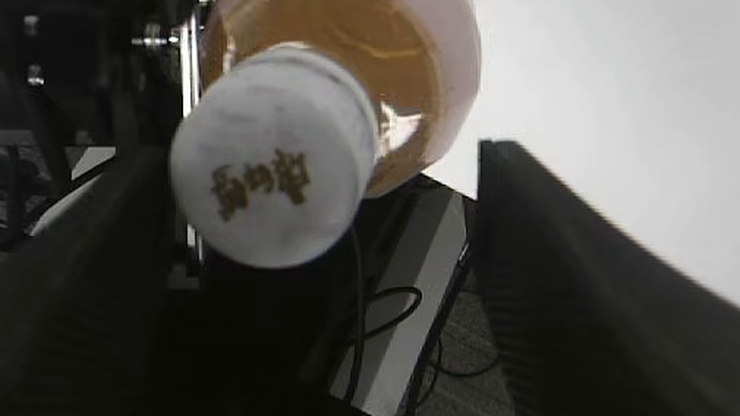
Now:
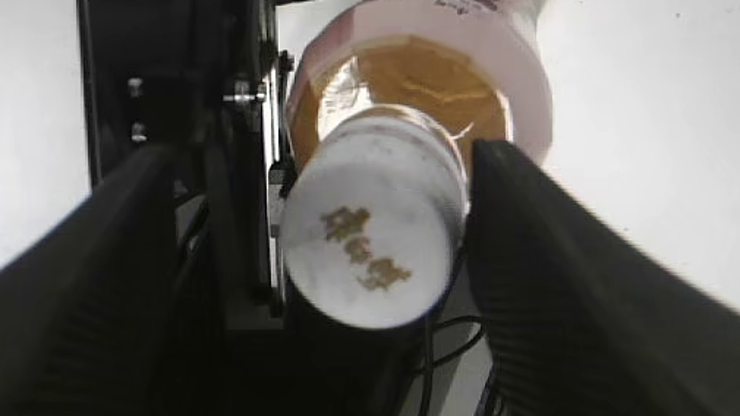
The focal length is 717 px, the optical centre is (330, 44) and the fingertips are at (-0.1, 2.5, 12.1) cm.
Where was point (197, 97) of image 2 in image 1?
[100, 37]
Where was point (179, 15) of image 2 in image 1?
out of view
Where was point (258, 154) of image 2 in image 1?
[176, 107]
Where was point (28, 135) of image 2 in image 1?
out of view
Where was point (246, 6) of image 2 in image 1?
out of view
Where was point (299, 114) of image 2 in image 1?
[209, 55]
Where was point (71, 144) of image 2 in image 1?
out of view
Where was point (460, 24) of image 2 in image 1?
out of view
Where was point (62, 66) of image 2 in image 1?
out of view
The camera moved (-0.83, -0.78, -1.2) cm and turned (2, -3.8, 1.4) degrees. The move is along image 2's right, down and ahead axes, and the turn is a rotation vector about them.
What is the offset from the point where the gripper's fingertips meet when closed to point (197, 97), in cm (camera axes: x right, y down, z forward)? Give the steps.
Same point in image 1: (100, 37)
Lens distortion: small
With the camera's turn undone = (100, 37) rotated by (-2, 3.8, -1.4) degrees = (152, 67)
Disparity in x = 152 - 197 = -45 px
Pixels from centre = 152 - 330 = -178 px
Depth = (focal length * move right - pixels from centre * move ahead) / disparity = (717 * (-0.83) - (-178) * (-1.2)) / (-45) = (-595.11 - 213.6) / (-45) = -808.71 / (-45) = 18.0 cm
Right of the camera = (x - centre x) * depth / focal length = (197 - 330) * 18.0 / 717 = -3.3 cm
Down from the camera = (y - centre y) * depth / focal length = (97 - 44) * 18.0 / 717 = 1.3 cm
Offset = (right, down, depth) - fingertips = (-3.3, 1.3, 18.0) - (-0.1, 2.5, 12.1) = (-3.2, -1.2, 5.9) cm
If I closed now, would that point be between the fingertips? no
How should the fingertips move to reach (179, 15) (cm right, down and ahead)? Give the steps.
Same point in image 1: out of view, so can't triangulate
Estimated depth ~ 19.1 cm
Right of the camera = (x - centre x) * depth / focal length = (179 - 330) * 19.1 / 717 = -4.0 cm
Down from the camera = (y - centre y) * depth / focal length = (15 - 44) * 19.1 / 717 = -0.8 cm
Offset = (right, down, depth) - fingertips = (-4.0, -0.8, 19.1) - (-0.1, 2.5, 12.1) = (-3.9, -3.3, 7.0) cm
If I closed now, would that point be between the fingertips? no
